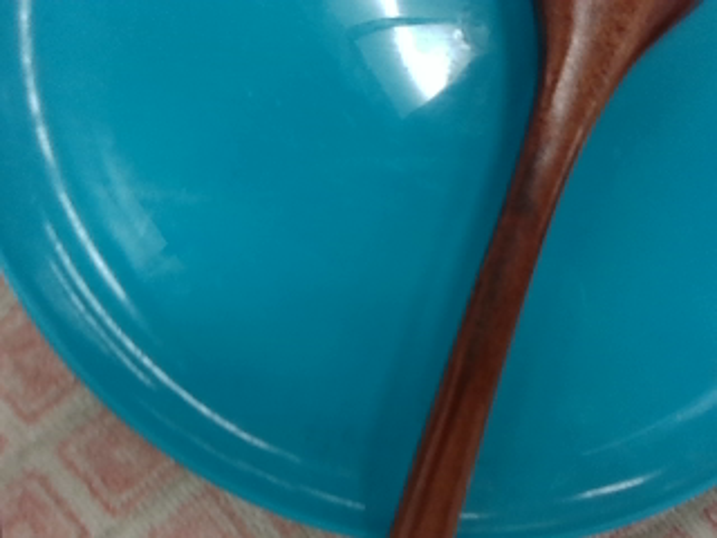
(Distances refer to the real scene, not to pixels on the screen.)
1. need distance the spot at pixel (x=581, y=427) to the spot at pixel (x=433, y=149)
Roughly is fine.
They're about 0.06 m apart.
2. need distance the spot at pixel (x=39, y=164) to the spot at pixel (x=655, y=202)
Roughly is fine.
They're about 0.11 m apart.
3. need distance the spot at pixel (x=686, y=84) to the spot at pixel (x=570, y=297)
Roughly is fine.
They're about 0.04 m apart.
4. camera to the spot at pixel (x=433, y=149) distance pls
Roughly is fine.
Somewhere near 0.12 m.
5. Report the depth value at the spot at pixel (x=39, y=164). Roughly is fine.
Approximately 0.11 m.
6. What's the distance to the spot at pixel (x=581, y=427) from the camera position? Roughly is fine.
0.12 m or so.
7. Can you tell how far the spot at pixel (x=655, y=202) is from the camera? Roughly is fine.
I'd estimate 0.12 m.
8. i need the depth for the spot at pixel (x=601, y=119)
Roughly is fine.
Close to 0.12 m.
